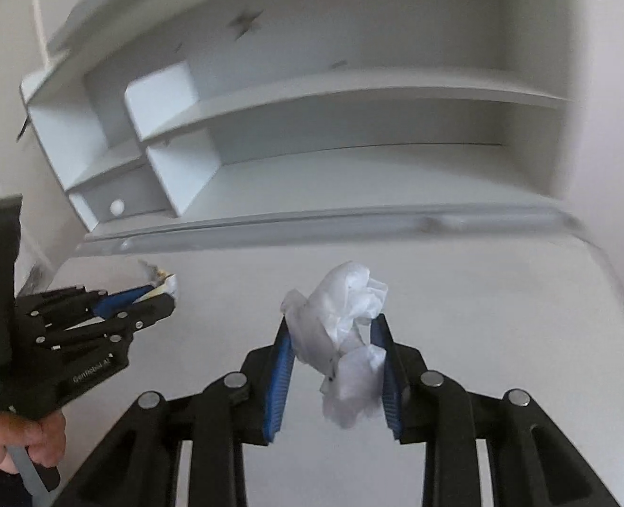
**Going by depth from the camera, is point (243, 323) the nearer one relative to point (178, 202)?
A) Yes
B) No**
A

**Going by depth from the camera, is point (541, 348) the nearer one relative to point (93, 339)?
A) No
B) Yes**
A

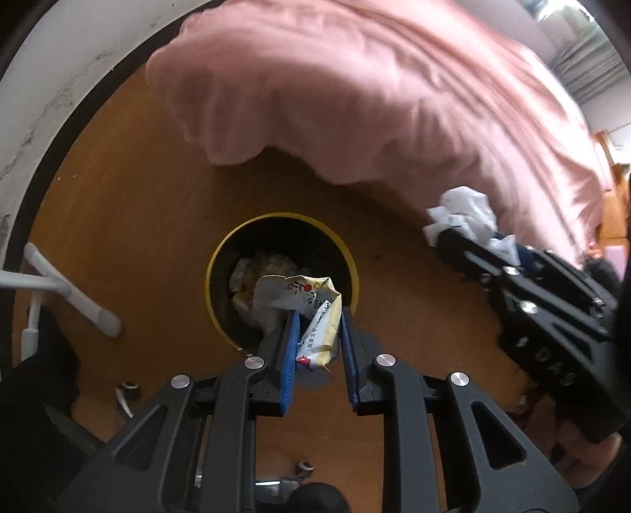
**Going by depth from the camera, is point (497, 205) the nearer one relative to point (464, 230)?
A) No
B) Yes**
A

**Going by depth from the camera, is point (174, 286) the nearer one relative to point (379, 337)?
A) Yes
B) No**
A

